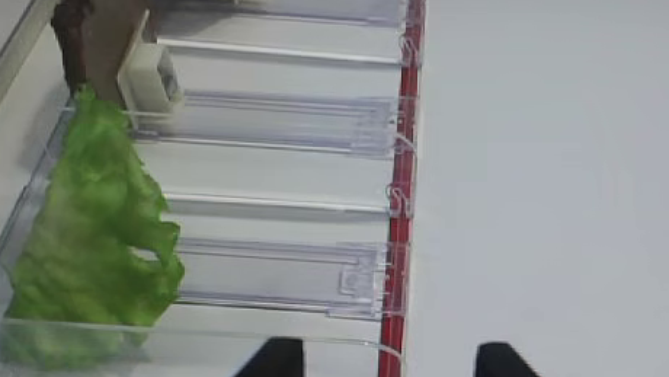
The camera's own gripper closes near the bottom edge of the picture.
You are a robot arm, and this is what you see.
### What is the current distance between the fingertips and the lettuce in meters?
0.195 m

